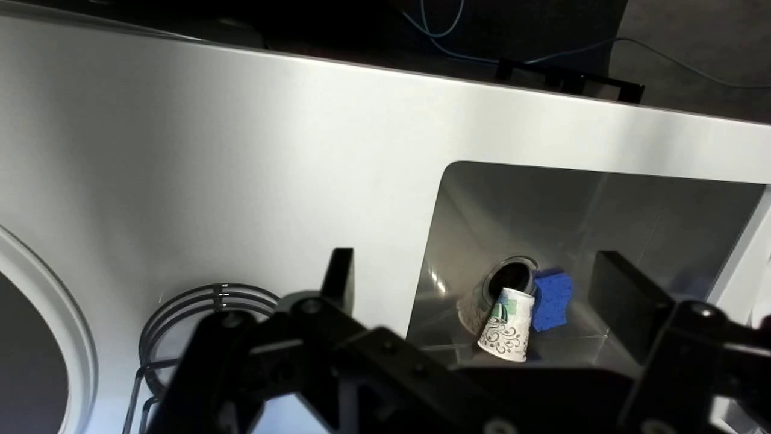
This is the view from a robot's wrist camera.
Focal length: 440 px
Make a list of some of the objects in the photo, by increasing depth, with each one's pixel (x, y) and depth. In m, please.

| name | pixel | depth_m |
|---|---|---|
| black wire rack | [211, 298] | 0.449 |
| metal sink | [680, 233] | 0.724 |
| white paper cup | [505, 335] | 0.822 |

